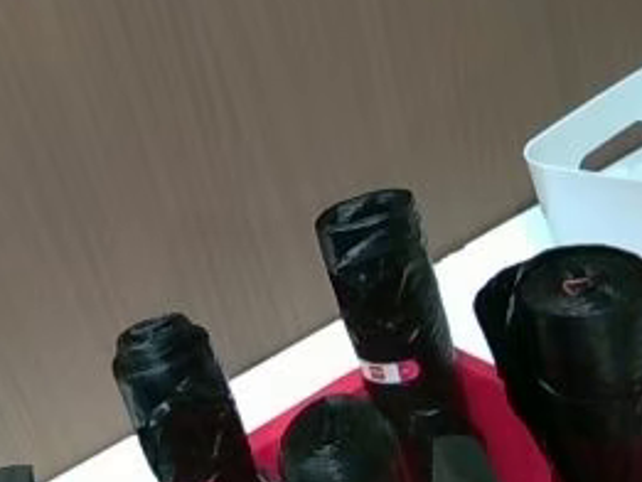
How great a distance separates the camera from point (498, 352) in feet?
1.172

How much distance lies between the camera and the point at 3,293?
562 mm

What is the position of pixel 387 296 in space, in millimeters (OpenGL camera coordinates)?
(28, -24, -440)

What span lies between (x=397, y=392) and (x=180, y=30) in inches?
10.23

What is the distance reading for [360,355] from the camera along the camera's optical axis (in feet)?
1.527

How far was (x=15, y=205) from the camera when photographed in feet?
1.814

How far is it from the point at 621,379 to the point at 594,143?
1.020ft

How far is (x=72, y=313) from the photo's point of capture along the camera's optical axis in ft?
1.935

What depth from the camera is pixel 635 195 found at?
1.708 ft

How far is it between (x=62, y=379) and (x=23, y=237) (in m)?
0.097

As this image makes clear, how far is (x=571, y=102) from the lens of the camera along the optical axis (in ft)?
2.541

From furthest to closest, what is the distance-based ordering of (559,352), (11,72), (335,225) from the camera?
1. (11,72)
2. (335,225)
3. (559,352)

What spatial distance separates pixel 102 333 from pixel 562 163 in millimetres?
302

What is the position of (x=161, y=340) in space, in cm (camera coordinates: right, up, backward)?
(-6.5, -4.0, -39.3)

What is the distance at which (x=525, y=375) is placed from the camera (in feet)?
1.173

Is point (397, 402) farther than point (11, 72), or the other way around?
point (11, 72)

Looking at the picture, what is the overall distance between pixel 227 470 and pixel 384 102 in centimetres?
34.0

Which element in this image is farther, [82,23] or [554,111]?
[554,111]

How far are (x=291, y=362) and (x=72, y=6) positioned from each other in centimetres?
28.3

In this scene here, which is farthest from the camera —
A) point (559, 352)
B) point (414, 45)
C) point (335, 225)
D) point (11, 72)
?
point (414, 45)

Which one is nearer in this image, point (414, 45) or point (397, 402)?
point (397, 402)

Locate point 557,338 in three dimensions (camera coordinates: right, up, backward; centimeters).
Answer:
(7.9, -3.2, -34.4)

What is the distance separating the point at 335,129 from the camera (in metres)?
0.661
